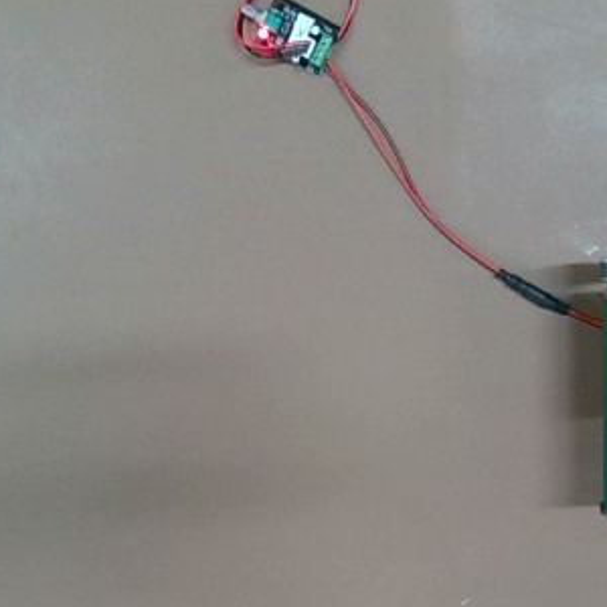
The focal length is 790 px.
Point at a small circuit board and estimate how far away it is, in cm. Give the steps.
Location: (290, 23)
Edges: (262, 15), (329, 52)
Size in pixels = √((329 - 262)² + (52 - 15)²) = 77 px
True size ≈ 5.2 cm
Distance from the camera = focal length × true size / size in pixels = 790 × 5.2 / 77 = 53.4 cm
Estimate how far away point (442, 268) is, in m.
0.575
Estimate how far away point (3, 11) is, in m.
0.538
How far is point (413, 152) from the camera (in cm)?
55.6
